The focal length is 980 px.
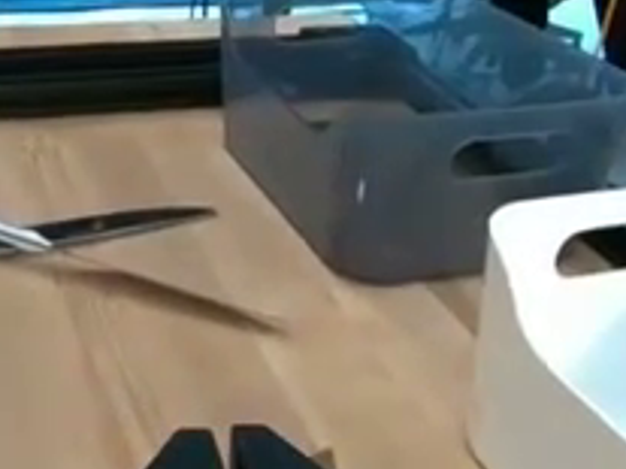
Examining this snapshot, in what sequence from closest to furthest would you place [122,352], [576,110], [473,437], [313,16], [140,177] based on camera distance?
1. [473,437]
2. [122,352]
3. [576,110]
4. [140,177]
5. [313,16]

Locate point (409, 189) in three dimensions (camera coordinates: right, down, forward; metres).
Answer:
(0.037, -0.018, 0.419)

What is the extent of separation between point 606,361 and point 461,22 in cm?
24.9

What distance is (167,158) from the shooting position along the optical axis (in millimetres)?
537

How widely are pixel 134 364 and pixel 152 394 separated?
0.062 ft

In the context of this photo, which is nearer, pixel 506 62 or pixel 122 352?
pixel 122 352

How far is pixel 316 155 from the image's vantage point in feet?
1.445

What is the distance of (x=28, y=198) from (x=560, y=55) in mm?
262

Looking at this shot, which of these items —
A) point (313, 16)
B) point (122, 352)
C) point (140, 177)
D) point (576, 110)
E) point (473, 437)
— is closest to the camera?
point (473, 437)

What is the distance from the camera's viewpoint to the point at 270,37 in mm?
556

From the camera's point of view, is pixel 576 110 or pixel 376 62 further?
pixel 376 62

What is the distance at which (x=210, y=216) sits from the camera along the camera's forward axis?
0.483 m

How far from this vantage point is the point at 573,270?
383mm

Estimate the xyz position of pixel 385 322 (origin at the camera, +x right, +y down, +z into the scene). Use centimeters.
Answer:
(2.8, 3.7, 41.5)

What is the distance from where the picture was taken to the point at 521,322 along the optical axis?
307 millimetres

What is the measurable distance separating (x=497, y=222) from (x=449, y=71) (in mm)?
257

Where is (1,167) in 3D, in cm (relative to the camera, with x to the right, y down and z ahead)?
(-16.6, -3.6, 50.7)

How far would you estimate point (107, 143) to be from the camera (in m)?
0.546

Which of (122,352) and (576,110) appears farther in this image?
(576,110)

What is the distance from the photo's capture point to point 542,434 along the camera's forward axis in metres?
0.305

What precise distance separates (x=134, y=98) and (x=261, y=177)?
0.437ft

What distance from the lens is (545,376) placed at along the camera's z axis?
299 millimetres

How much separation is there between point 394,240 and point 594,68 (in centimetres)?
12.4
